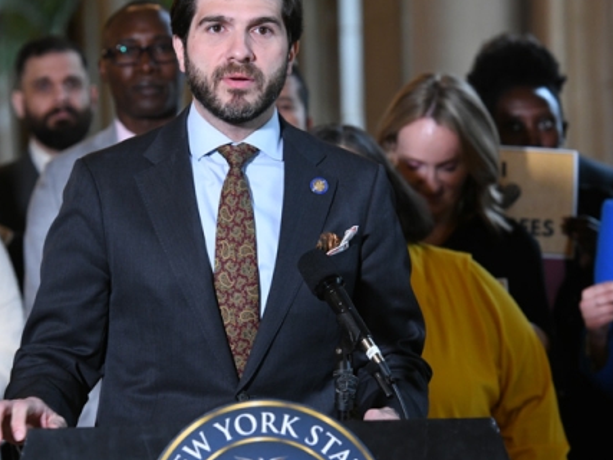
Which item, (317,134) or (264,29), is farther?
(317,134)

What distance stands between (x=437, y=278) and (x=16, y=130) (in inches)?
1475

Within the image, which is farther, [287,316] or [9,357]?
[9,357]

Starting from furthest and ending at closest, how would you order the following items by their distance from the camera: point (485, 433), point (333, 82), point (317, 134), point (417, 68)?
point (333, 82), point (417, 68), point (317, 134), point (485, 433)

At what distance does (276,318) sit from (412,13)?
11250 mm

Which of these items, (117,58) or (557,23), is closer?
(117,58)

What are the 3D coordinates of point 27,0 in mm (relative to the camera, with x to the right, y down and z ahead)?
(-2972, -2445, 28368)

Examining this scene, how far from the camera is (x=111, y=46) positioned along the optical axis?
9503 mm

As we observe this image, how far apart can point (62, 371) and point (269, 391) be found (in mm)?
399

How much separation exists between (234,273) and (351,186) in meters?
0.33

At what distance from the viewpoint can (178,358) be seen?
16.8 ft

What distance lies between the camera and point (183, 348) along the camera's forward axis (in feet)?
16.8

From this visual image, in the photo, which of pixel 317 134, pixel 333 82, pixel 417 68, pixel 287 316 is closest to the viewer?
pixel 287 316

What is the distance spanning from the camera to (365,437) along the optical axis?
13.7 feet

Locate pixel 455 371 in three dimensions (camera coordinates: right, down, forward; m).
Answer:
(0.41, 0.39, 7.29)

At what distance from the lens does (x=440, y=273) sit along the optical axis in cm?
756

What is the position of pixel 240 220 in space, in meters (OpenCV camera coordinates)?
(-0.13, -0.02, 5.25)

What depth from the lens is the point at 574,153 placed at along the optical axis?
9647 millimetres

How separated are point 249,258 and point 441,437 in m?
1.08

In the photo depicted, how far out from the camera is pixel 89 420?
26.8ft

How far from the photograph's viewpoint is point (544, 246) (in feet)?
32.4

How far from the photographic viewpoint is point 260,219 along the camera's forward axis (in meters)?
5.33

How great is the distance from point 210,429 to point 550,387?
3.57 m
